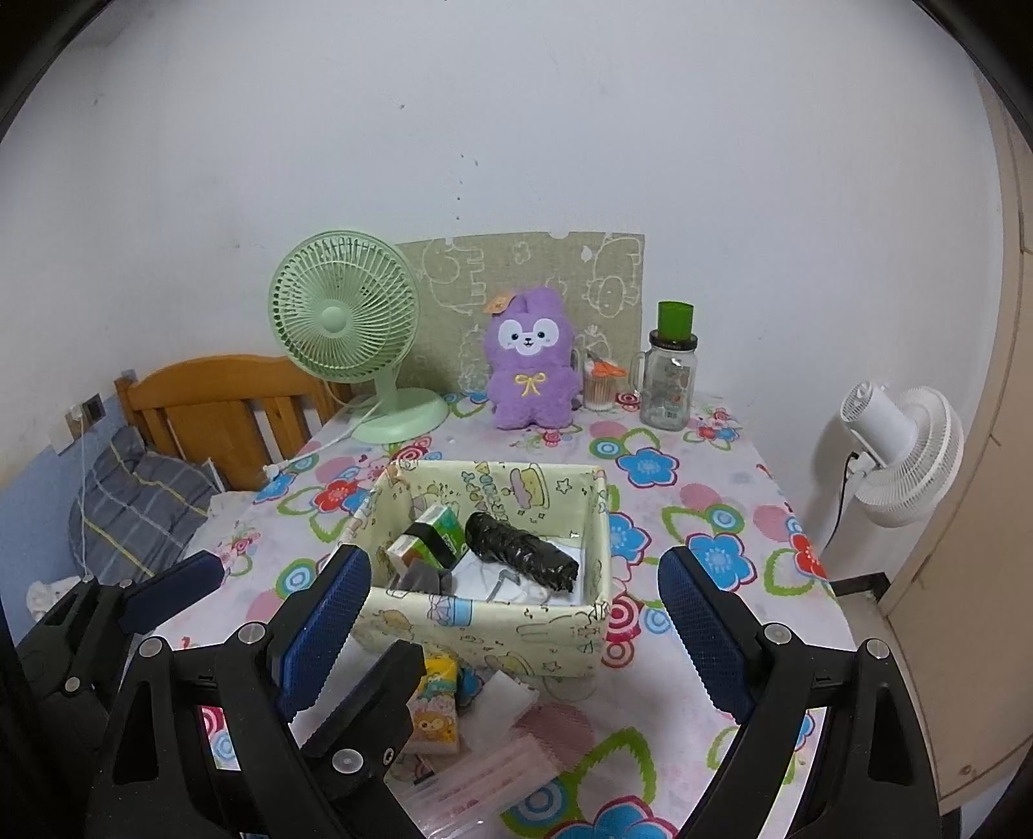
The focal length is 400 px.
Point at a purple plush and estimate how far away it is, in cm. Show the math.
Position in the image: (529, 342)
Edges: (488, 362), (570, 356)
Size in the image = √((570 - 488)² + (362 - 356)²) = 82 px
Real size ≈ 12.3 cm
Depth = focal length × real size / size in the image = 400 × 12.3 / 82 = 60.0 cm
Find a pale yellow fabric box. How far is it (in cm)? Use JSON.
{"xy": [547, 499], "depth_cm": 35.1}
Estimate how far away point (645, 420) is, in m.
0.575
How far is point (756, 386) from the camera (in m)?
0.646
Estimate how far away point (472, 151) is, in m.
0.509
